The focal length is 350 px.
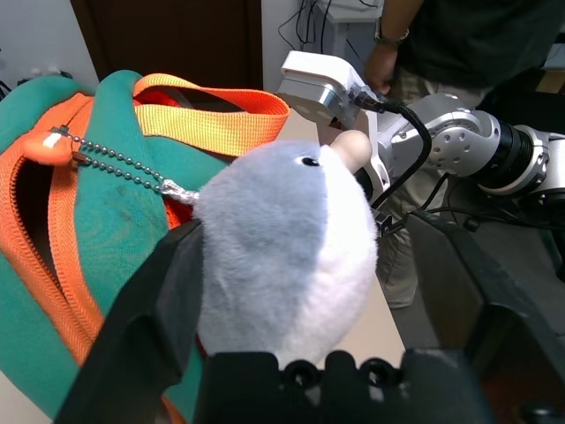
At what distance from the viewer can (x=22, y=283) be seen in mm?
123

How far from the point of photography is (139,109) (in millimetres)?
149

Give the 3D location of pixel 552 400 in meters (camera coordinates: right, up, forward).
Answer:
(0.048, -0.033, 0.062)

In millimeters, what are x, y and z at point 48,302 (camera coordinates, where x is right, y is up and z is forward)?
(-85, -31, 124)

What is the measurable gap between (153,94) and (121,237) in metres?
0.081

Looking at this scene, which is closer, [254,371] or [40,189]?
[254,371]

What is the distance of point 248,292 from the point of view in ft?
0.357

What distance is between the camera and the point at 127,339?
0.242 ft

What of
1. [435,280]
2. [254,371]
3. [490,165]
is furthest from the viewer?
[490,165]

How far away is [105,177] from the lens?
4.94 inches

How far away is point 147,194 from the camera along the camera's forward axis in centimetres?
12.8

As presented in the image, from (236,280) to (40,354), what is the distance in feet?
0.270

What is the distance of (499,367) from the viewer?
75 millimetres

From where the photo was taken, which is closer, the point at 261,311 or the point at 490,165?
the point at 261,311

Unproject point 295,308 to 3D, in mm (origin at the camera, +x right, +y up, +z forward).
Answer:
(3, -28, 104)

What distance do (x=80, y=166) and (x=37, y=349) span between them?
0.226ft

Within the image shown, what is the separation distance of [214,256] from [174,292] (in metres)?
0.026

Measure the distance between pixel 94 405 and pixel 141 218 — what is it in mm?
73

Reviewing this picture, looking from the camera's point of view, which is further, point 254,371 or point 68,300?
point 68,300

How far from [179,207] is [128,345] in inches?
2.81

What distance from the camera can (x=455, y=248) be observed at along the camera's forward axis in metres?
0.093

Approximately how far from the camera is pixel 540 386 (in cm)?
6.4

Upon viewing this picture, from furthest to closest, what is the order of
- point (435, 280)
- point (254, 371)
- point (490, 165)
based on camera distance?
point (490, 165), point (435, 280), point (254, 371)
